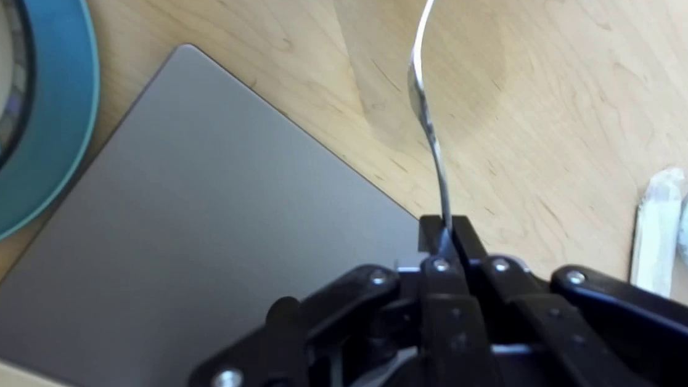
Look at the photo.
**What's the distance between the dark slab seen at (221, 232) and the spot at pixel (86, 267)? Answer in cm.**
9.0

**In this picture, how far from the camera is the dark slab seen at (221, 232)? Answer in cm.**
32.7

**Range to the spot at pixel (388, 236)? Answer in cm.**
36.6

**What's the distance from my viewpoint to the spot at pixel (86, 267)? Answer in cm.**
31.1

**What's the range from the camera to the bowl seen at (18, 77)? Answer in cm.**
23.4

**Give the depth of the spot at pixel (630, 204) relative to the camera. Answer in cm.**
44.0

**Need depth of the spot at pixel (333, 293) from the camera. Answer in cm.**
11.3

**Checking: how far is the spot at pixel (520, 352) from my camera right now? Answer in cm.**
9.4

